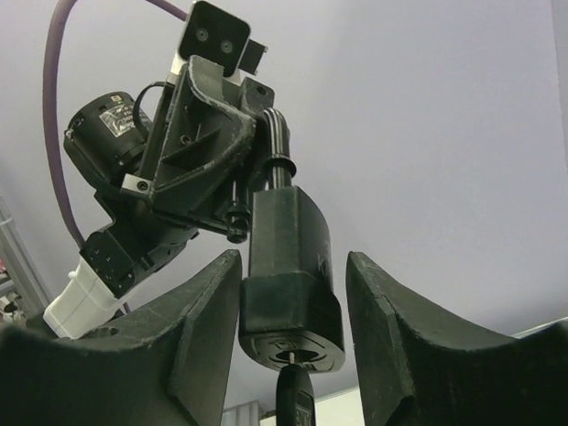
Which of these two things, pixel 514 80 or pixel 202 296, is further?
pixel 514 80

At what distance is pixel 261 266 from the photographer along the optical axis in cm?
11.2

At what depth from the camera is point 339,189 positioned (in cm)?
74.2

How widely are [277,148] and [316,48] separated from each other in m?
0.577

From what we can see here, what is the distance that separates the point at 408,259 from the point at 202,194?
679 mm

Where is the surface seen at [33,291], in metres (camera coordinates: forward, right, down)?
(0.711, -0.438, 0.138)

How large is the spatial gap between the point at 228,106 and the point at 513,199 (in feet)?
2.513

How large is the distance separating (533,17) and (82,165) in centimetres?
76.5

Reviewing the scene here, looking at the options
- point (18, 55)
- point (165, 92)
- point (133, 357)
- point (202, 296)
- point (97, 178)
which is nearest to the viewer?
point (133, 357)

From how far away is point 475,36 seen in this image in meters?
0.679

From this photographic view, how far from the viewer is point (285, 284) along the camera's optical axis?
0.349 feet

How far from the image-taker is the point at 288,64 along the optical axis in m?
0.671

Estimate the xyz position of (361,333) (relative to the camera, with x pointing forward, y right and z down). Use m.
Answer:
(0.118, 0.023, 0.036)

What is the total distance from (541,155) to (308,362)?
825 mm

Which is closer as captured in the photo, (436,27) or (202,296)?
(202,296)

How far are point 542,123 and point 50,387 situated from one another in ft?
2.908

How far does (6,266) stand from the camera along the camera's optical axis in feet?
2.272

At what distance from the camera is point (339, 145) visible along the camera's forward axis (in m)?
0.718

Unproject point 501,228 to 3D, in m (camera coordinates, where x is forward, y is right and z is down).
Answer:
(0.793, 0.447, 0.032)

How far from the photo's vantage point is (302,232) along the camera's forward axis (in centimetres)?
11.8

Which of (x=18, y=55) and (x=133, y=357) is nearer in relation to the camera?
(x=133, y=357)

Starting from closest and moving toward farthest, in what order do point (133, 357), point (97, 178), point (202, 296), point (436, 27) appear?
1. point (133, 357)
2. point (202, 296)
3. point (97, 178)
4. point (436, 27)

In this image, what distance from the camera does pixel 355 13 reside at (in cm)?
65.5
